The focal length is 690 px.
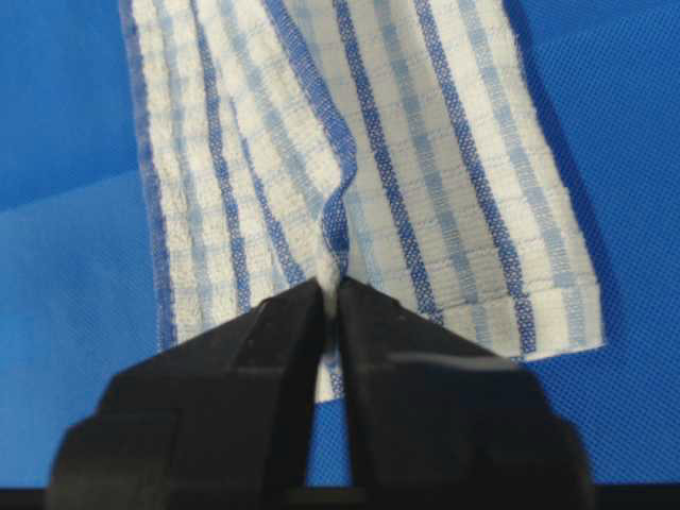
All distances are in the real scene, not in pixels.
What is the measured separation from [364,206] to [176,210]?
0.06m

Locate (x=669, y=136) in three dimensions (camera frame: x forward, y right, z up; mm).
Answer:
(200, 97, 37)

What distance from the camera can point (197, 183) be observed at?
232mm

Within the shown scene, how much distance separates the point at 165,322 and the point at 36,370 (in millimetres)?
54

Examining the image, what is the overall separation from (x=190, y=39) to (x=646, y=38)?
151mm

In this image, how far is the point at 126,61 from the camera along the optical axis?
0.26 meters

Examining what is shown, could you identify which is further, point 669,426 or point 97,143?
point 97,143

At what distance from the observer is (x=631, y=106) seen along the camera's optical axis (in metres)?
0.20

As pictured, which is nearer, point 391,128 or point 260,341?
point 260,341

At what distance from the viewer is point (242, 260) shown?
0.725ft

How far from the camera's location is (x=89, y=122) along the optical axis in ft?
0.85

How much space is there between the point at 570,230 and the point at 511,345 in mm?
37

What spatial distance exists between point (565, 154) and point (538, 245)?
1.21 inches

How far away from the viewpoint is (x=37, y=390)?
0.24m

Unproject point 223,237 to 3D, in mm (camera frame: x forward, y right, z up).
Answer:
(225, -36, 9)

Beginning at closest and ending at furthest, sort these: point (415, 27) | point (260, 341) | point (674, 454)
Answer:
point (260, 341) < point (674, 454) < point (415, 27)

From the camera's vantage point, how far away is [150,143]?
241mm

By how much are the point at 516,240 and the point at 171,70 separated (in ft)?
0.44

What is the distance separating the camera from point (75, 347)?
0.780 ft

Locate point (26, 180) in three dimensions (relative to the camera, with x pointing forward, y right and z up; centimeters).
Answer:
(25.7, -11.5, 3.2)

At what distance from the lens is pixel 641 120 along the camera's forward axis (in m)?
0.20

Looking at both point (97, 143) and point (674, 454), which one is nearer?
point (674, 454)

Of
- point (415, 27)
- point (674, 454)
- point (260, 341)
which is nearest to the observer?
point (260, 341)
